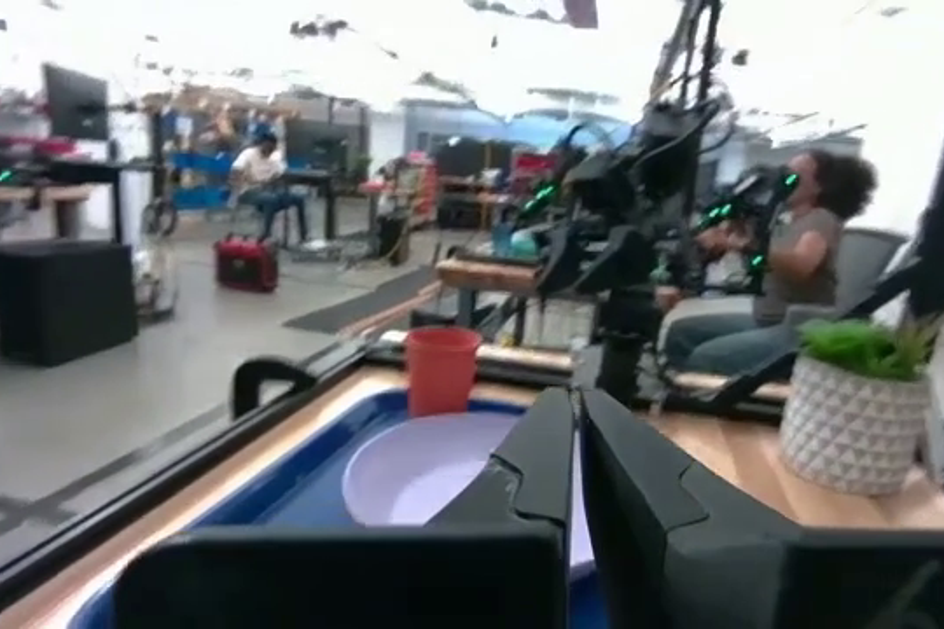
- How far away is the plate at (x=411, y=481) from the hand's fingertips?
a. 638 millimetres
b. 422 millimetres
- b
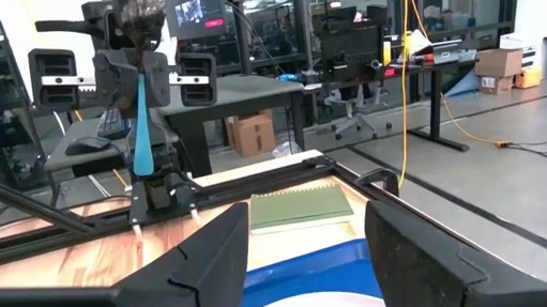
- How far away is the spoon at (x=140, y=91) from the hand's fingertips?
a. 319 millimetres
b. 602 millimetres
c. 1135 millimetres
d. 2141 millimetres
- a
